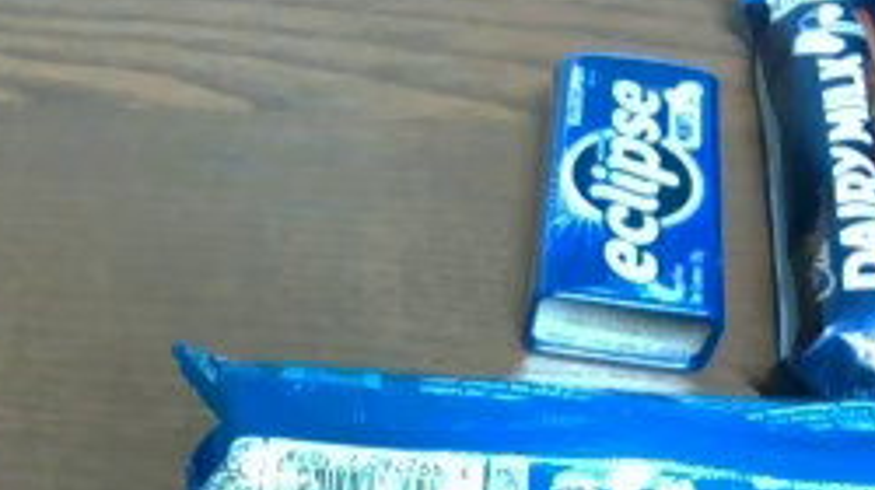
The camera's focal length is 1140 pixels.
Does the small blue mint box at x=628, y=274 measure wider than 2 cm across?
Yes.
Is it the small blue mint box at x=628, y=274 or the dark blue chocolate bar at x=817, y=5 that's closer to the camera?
That would be the small blue mint box.
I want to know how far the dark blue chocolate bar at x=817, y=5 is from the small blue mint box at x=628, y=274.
Somewhere around 10.4 cm.
